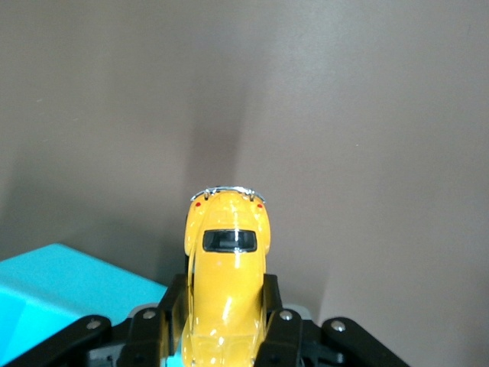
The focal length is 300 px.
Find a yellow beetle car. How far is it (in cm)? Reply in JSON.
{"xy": [228, 225], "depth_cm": 14.8}
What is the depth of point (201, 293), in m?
0.14
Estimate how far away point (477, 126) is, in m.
0.31
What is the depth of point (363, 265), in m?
0.32
